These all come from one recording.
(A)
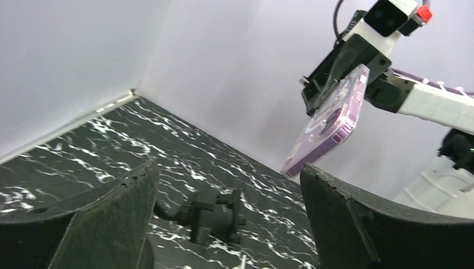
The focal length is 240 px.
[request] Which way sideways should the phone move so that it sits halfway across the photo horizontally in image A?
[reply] left
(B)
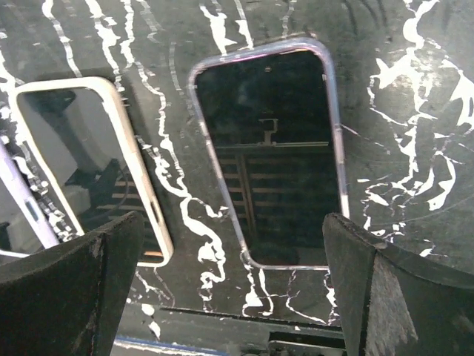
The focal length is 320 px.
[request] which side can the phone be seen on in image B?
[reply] left
